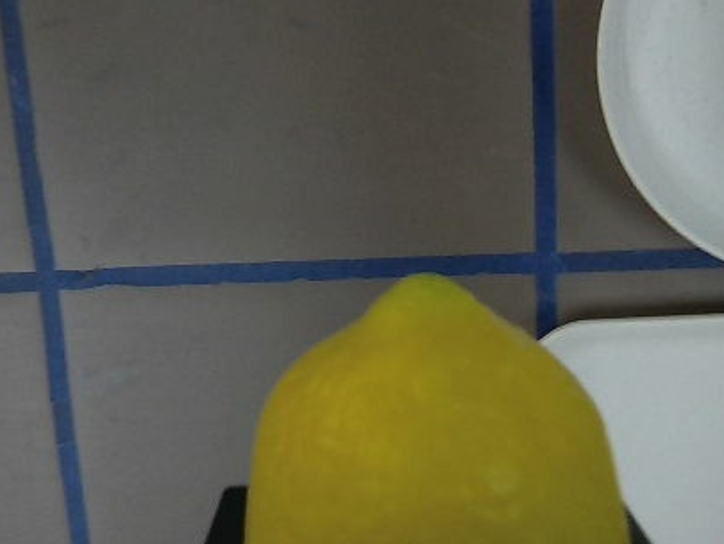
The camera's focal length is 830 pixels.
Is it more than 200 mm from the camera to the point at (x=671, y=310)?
yep
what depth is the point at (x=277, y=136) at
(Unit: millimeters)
378
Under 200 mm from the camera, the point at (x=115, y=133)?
nope
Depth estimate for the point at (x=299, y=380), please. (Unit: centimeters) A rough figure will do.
12
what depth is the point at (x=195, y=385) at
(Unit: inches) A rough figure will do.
16
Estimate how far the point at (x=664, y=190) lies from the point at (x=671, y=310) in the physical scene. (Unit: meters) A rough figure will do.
0.06
